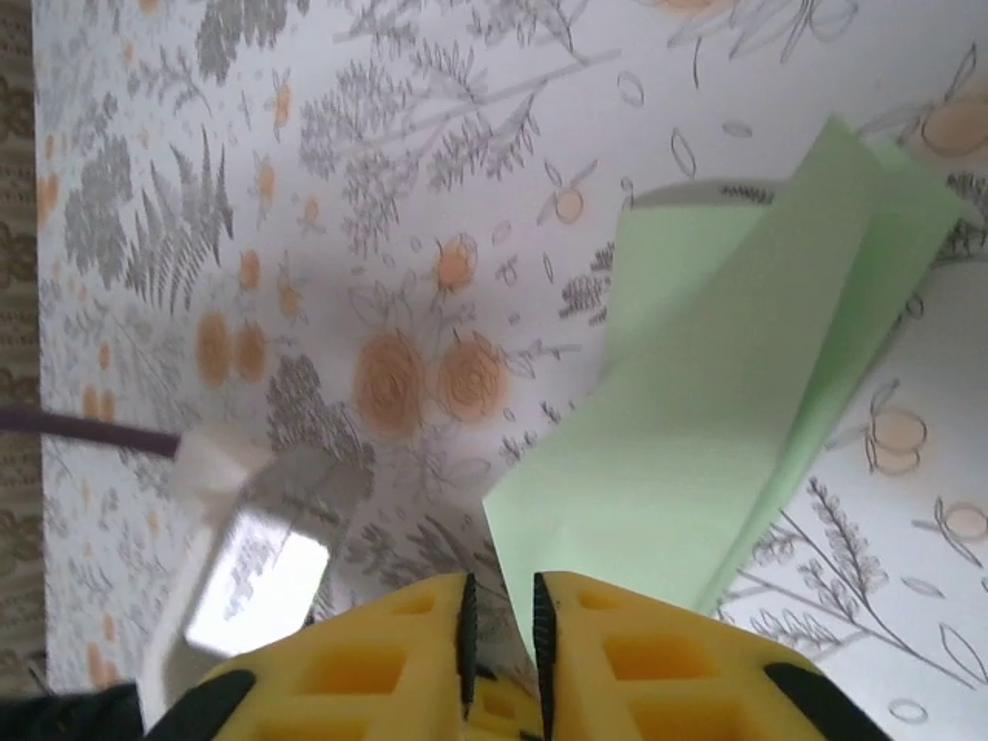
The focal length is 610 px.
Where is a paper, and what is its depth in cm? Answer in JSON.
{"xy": [650, 479], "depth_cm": 14.2}
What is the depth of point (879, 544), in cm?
12.5
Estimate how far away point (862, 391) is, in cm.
12.6
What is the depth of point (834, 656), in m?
0.131
